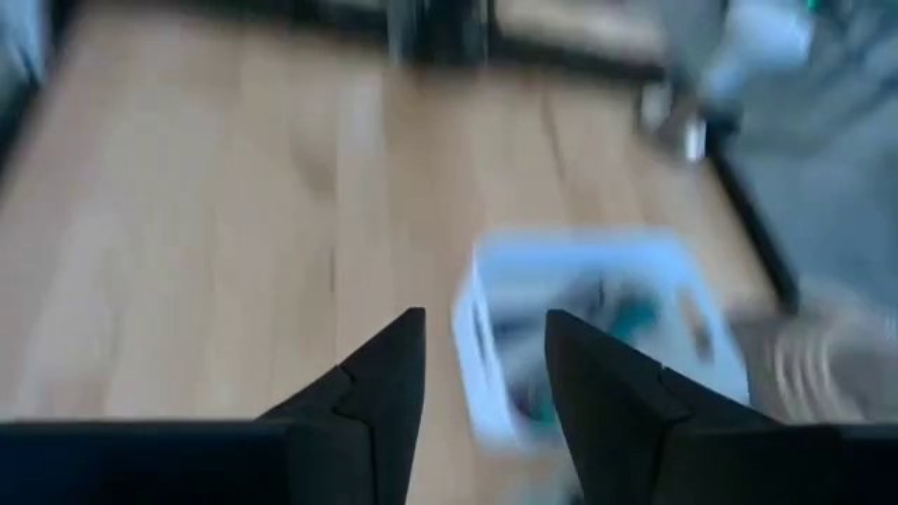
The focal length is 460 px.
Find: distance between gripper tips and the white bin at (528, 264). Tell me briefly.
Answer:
Around 29.6 centimetres to the white bin.
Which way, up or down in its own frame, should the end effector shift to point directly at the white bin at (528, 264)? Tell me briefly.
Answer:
You'd move down.
